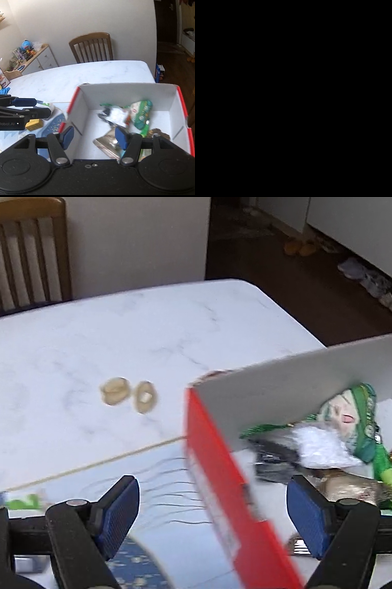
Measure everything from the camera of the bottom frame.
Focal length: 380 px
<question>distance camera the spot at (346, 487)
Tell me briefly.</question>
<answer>The spot at (346, 487) lies at roughly 0.308 m from the camera.</answer>
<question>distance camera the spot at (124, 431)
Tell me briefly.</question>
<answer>The spot at (124, 431) lies at roughly 0.395 m from the camera.</answer>
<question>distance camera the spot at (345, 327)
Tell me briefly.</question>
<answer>The spot at (345, 327) lies at roughly 1.890 m from the camera.</answer>
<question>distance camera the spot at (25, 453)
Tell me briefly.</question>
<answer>The spot at (25, 453) lies at roughly 0.367 m from the camera.</answer>
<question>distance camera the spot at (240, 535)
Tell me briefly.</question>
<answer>The spot at (240, 535) lies at roughly 0.257 m from the camera.</answer>
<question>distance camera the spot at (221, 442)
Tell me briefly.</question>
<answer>The spot at (221, 442) lies at roughly 0.257 m from the camera.</answer>
